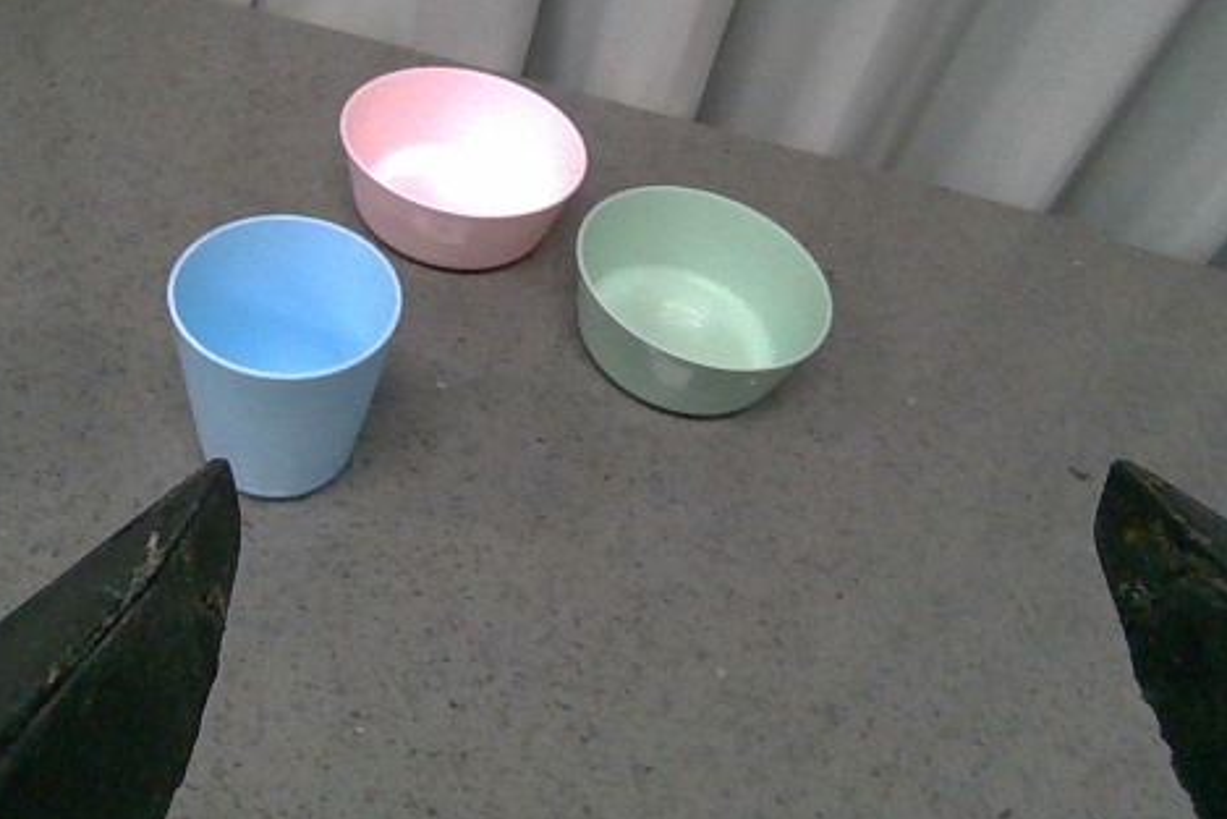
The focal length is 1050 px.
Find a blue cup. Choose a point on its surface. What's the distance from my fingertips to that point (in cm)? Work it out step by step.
Where the fingertips would meet: pixel (645, 490), depth ≈ 10.0 cm
Blue cup: pixel (281, 302), depth ≈ 40.1 cm
Ahead = object depth − fingertip depth = 40.1 − 10.0 = 30.1 cm
Right of the fingertips ≈ -11.7 cm
Down from the fingertips ≈ -0.5 cm
Total distance = √(ahead² + right² + down²) = √(30.1² + (-11.7)² + (-0.5)²) = 32.3 cm
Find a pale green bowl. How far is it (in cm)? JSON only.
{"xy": [705, 302], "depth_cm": 52.2}
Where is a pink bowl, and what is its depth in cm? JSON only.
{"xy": [466, 163], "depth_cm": 56.4}
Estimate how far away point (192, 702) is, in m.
0.09
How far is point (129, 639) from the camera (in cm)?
7.8
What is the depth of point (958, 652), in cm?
40.4
